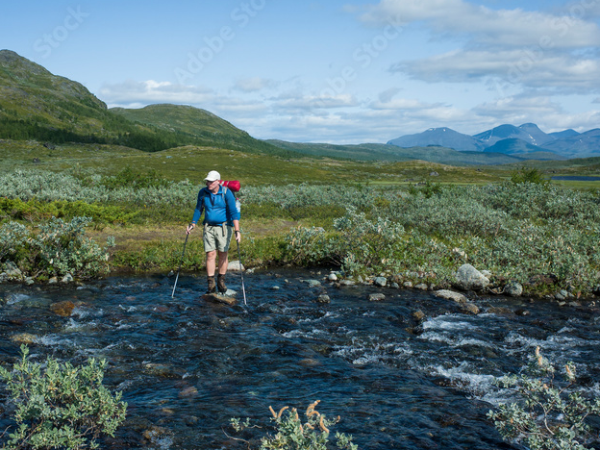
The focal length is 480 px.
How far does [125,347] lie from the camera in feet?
37.9

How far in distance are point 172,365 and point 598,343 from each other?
10.5 meters

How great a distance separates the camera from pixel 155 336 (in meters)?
12.4

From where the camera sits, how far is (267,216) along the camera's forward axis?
33505 mm

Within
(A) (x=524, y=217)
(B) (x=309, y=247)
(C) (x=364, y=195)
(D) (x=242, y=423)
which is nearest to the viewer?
(D) (x=242, y=423)

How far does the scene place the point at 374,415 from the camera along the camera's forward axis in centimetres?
866

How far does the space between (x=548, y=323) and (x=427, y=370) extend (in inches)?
213

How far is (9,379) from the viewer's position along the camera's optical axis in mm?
6794

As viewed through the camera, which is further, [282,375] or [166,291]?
[166,291]

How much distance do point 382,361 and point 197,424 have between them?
189 inches

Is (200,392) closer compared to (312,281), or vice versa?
(200,392)

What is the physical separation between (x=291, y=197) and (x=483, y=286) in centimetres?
2360

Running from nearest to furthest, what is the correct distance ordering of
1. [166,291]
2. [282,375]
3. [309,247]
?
1. [282,375]
2. [166,291]
3. [309,247]

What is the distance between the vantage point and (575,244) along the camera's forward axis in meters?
18.7

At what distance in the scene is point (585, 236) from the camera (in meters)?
21.3

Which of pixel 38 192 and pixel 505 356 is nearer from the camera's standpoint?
pixel 505 356

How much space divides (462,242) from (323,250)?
6.36 m

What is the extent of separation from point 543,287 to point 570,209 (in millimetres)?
16846

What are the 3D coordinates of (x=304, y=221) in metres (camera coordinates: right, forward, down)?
(0.26, 31.90, -0.22)

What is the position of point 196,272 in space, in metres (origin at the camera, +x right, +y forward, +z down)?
(-4.19, 19.30, 1.93)

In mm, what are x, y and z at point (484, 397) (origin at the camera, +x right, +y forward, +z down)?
(3560, 9461, 3348)

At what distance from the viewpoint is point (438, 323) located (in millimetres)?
13798

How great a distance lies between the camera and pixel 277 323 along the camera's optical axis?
45.0 feet
